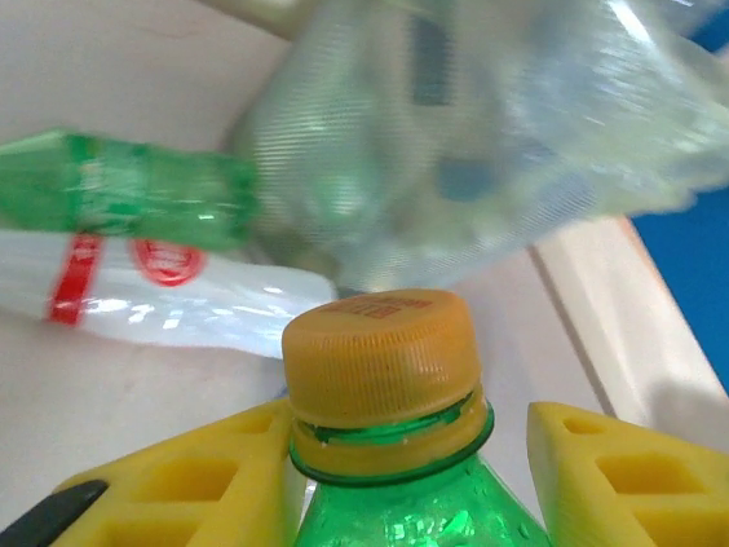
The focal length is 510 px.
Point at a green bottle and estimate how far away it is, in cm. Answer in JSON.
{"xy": [70, 181], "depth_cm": 24.3}
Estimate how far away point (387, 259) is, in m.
0.318
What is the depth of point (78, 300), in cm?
23.1
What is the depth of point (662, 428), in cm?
66.8
